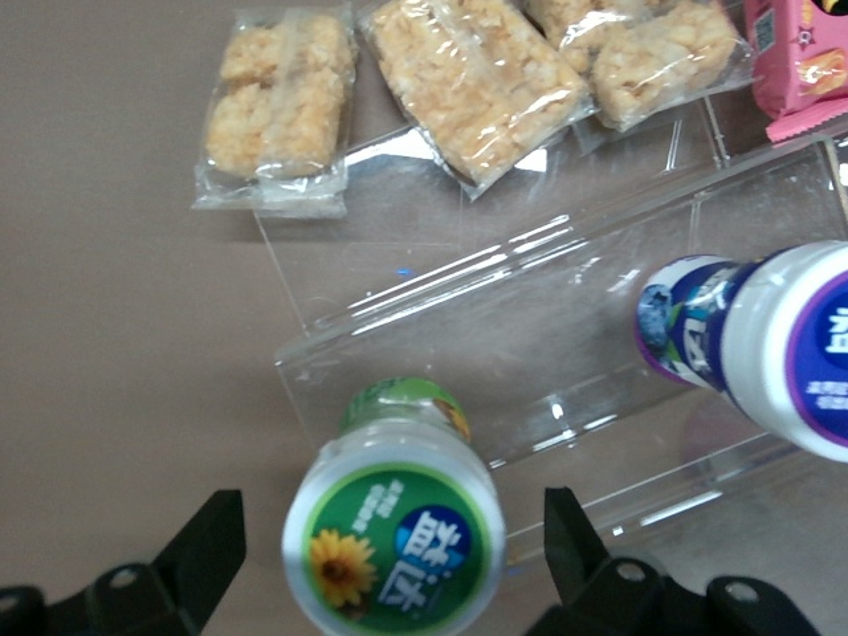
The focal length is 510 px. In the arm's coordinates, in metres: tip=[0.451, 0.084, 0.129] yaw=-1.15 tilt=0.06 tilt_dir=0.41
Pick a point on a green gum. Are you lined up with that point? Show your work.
Green gum: at (394, 546)
Going straight down, the gripper lands at: (397, 494)
Offset right in the image ~ 0.002 m
Offset up in the image ~ 0.002 m
Image right, in the arm's axes = (cos(yaw), sin(yaw)) = (cos(-1.15), sin(-1.15)) = (0.408, -0.913)
Image up, in the arm's axes = (-sin(yaw), cos(yaw)) = (0.913, 0.408)
Move = offset right * image right + offset up * image up = 0.002 * (0.408, -0.913) + 0.002 * (0.913, 0.408) = (0.003, -0.001) m
New position = tip + move = (0.451, 0.084) + (0.003, -0.001) = (0.454, 0.083) m
Distance to move = sqrt(0.003**2 + (-0.001)**2) = 0.003 m
Lined up (within 0.02 m)? 0.003 < 0.02, so yes
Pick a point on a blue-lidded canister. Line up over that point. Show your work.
Blue-lidded canister: at (795, 350)
Going straight down, the gripper lands at: (397, 494)
Offset right in the image ~ 0.097 m
Offset up in the image ~ 0.046 m
Image right, in the arm's axes = (cos(yaw), sin(yaw)) = (cos(-1.15), sin(-1.15)) = (0.408, -0.913)
Image up, in the arm's axes = (-sin(yaw), cos(yaw)) = (0.913, 0.408)
Move = offset right * image right + offset up * image up = 0.097 * (0.408, -0.913) + 0.046 * (0.913, 0.408) = (0.082, -0.070) m
New position = tip + move = (0.451, 0.084) + (0.082, -0.070) = (0.533, 0.014) m
Distance to move = sqrt(0.082**2 + (-0.070)**2) = 0.108 m
Already lined up (within 0.02 m)? 0.108 >= 0.02, so no
